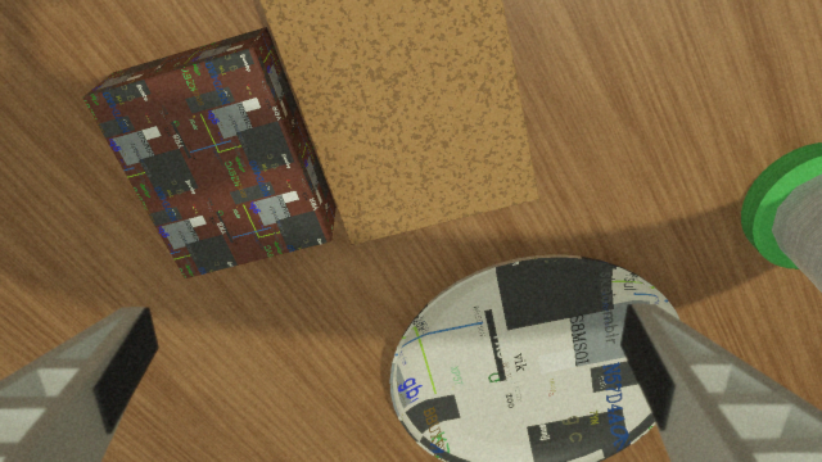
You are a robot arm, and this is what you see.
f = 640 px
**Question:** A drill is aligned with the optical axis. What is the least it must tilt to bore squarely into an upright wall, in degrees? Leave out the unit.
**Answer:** 59

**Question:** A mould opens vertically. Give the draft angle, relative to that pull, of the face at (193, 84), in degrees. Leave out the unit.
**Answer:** 90

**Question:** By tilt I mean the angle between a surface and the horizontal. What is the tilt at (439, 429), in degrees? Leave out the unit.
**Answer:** 24

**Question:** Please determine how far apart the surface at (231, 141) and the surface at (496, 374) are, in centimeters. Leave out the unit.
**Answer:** 28.0

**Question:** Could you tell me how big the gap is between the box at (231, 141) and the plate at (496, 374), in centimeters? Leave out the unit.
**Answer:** 9.2

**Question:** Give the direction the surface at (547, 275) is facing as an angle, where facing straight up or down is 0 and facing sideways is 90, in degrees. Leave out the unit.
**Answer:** 3

